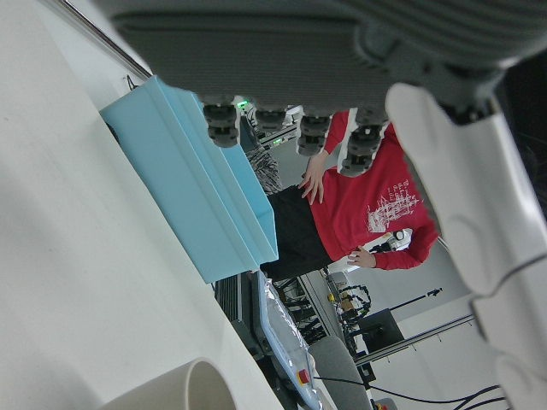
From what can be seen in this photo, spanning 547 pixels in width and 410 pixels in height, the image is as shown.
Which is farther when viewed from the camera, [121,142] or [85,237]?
[121,142]

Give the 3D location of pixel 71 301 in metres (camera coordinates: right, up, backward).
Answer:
(-0.143, -0.069, -0.277)

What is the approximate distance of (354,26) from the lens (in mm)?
71

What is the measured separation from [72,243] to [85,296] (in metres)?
0.044

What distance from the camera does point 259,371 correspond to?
59.7 cm

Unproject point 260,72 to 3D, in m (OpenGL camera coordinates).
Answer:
(-0.003, 0.027, -0.082)

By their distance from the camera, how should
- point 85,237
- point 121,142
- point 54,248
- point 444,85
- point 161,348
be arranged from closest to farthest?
point 444,85 < point 54,248 < point 85,237 < point 161,348 < point 121,142

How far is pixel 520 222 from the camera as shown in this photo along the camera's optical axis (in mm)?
72

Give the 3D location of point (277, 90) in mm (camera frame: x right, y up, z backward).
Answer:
(1, 25, -87)

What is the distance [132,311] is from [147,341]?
0.096 ft

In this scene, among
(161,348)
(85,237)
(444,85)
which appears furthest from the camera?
(161,348)

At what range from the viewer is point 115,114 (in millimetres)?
478

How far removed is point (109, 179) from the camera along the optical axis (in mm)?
408

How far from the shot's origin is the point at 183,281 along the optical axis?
18.51 inches

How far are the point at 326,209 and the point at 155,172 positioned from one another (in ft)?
3.056

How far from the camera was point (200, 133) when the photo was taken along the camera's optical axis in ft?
1.654

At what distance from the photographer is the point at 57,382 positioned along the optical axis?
23.7cm

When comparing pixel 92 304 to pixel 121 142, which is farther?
pixel 121 142

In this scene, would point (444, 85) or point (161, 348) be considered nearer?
point (444, 85)

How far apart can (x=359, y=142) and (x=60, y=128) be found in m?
0.296

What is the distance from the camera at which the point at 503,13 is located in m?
0.058

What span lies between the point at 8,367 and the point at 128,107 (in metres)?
0.334

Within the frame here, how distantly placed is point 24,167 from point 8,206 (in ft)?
0.142
